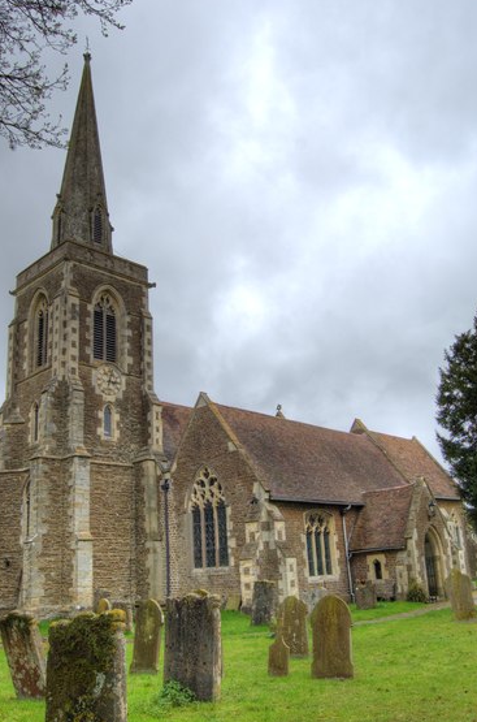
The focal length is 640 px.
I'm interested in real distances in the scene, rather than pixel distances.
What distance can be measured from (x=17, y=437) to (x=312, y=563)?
521 inches

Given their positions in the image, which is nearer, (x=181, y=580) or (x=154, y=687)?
(x=154, y=687)

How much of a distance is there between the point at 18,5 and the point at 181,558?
73.4 feet

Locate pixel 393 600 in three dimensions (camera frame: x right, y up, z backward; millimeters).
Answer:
(5765, -8924, -23704)

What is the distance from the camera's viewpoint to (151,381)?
29.4 m

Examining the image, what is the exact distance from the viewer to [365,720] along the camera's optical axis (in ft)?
23.6

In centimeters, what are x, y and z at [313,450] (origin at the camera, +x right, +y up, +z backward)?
(339, -405, -2877)

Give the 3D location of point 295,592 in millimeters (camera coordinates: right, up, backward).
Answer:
(1903, -7711, -21119)

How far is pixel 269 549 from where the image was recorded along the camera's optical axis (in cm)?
2133

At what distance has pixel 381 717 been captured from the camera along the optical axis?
7281 mm

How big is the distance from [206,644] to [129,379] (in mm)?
20495

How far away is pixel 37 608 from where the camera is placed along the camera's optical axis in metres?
22.4

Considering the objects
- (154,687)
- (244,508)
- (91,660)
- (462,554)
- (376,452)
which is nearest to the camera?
(91,660)

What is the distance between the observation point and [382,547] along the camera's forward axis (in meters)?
24.4

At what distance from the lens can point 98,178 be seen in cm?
3224

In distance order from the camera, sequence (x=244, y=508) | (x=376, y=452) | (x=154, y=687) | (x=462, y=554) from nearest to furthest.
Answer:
(x=154, y=687) → (x=244, y=508) → (x=462, y=554) → (x=376, y=452)

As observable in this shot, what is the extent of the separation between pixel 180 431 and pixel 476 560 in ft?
64.4

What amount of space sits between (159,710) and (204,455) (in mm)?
17303

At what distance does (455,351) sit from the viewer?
848 inches

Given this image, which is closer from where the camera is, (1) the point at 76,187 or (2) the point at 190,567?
(2) the point at 190,567

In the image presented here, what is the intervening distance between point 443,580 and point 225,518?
9318 millimetres

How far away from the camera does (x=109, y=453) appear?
2656 cm

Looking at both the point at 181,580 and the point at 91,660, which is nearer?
the point at 91,660
